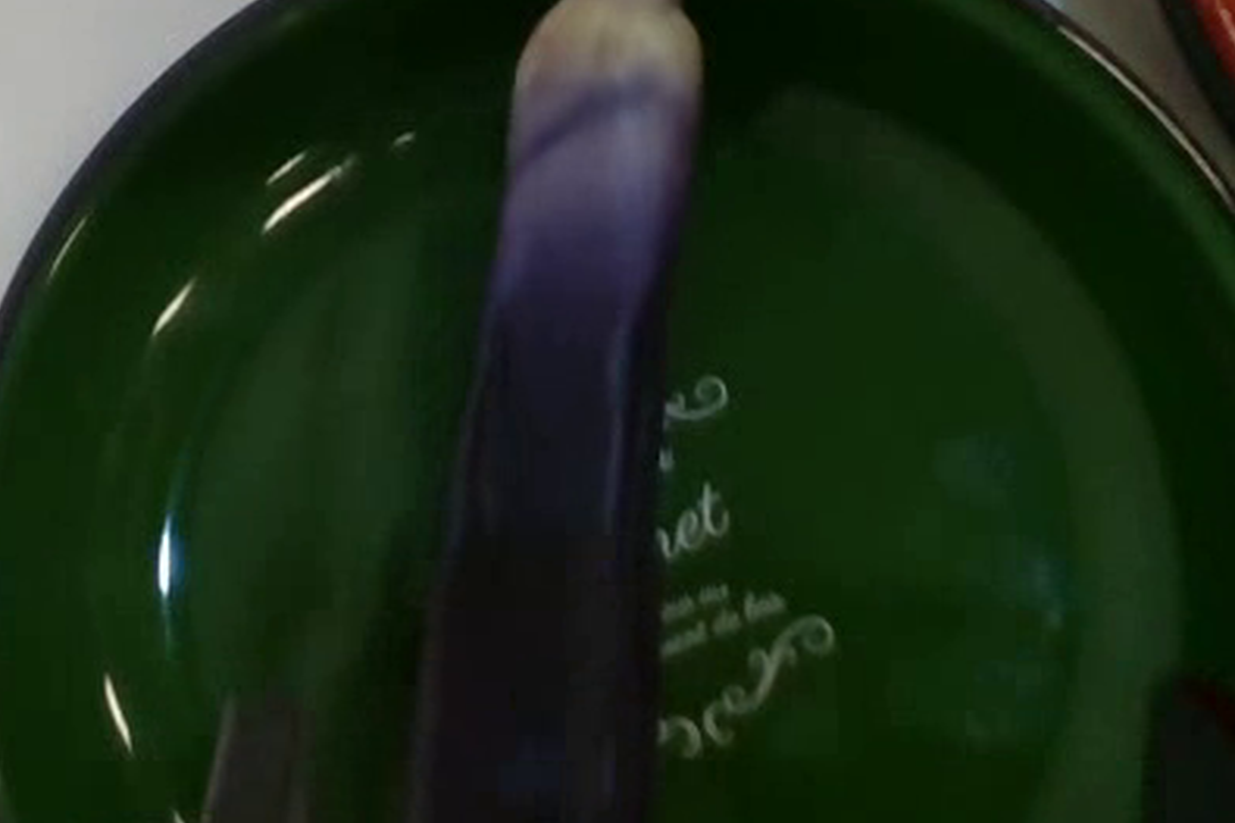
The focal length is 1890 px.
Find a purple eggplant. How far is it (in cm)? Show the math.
Position in the image: (536, 708)
Endpoints: (459, 450), (656, 464)
Apparent size = √((656 - 459)² + (464 - 450)²) = 197 px
True size ≈ 3.1 cm
Distance = focal length · true size / apparent size = 1890 · 3.1 / 197 = 29.7 cm
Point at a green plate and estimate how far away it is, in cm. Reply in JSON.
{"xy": [1008, 464], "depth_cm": 31.3}
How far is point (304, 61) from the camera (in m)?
0.331
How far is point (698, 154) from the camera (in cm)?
33.2
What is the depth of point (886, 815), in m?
0.312
